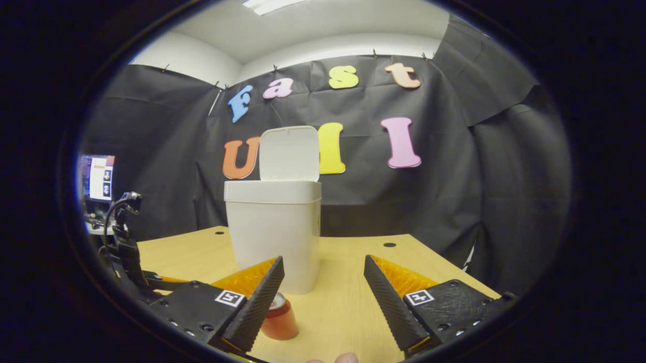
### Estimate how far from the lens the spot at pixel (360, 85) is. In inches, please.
32.1 inches from the camera.

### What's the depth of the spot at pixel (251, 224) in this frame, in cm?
It's 28.7 centimetres away.

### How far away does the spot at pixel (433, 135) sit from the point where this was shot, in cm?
I'd say 65.9 centimetres.

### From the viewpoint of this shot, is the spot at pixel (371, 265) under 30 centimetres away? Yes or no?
yes

